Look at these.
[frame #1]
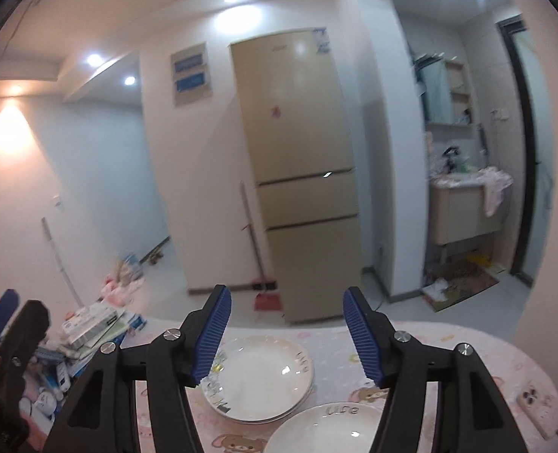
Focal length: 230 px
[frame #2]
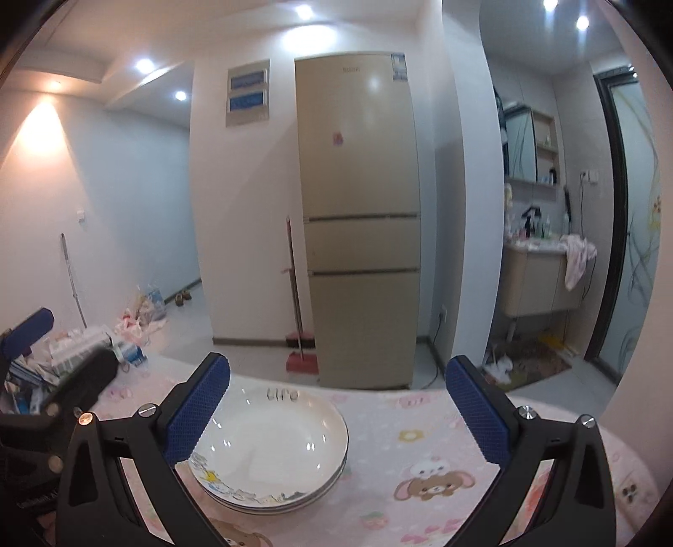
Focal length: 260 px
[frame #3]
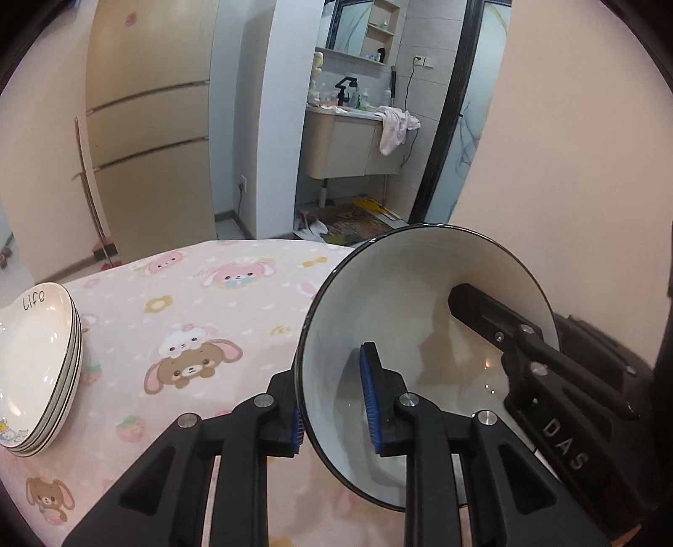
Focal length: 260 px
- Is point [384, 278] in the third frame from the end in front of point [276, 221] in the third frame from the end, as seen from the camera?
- no
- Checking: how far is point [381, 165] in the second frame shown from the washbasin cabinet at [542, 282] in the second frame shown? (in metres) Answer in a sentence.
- Taking depth into account, point [381, 165] in the second frame shown and the washbasin cabinet at [542, 282] in the second frame shown are 1.13m apart.
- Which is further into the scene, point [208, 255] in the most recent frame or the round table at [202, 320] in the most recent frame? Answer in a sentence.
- Of the two, point [208, 255] in the most recent frame and the round table at [202, 320] in the most recent frame, the farther is point [208, 255] in the most recent frame.
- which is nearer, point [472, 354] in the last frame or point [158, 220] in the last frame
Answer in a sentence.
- Between point [158, 220] in the last frame and point [472, 354] in the last frame, the nearer to the camera turns out to be point [472, 354] in the last frame.
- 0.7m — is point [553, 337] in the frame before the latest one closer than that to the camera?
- no
